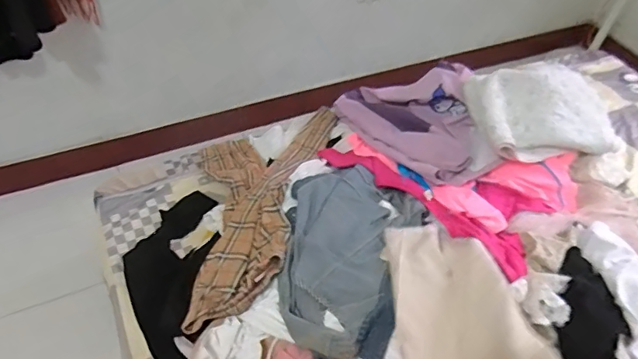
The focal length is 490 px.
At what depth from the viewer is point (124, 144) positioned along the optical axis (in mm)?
1704

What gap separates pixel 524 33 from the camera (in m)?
2.25

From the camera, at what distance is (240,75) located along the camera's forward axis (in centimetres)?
174.8

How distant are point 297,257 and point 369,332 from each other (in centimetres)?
18.8

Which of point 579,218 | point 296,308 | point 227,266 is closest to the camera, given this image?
point 296,308

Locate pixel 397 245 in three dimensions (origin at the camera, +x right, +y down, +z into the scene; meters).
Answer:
(0.142, 0.121, 0.887)

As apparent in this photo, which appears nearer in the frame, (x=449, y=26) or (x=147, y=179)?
(x=147, y=179)

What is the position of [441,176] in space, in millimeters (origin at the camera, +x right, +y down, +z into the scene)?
(273, -6, 1087)

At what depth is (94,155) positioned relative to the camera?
168.7 centimetres

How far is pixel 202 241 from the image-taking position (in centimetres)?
107.4

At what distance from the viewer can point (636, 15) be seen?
6.612 ft

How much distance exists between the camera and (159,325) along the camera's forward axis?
3.126 feet

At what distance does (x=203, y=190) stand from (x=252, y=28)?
2.330 ft

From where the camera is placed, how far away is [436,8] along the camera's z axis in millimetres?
2003

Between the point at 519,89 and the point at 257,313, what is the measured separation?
0.78 meters

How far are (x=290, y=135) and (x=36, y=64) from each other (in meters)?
0.73

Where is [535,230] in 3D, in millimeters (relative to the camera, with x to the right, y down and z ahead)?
(471, 110, 1055)

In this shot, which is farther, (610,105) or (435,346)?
(610,105)

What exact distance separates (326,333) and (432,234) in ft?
0.94

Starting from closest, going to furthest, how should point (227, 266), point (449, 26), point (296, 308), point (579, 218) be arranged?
point (296, 308) < point (227, 266) < point (579, 218) < point (449, 26)

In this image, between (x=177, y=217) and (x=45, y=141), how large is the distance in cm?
75.9

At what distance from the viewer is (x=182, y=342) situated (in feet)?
3.04

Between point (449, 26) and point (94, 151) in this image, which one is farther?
point (449, 26)
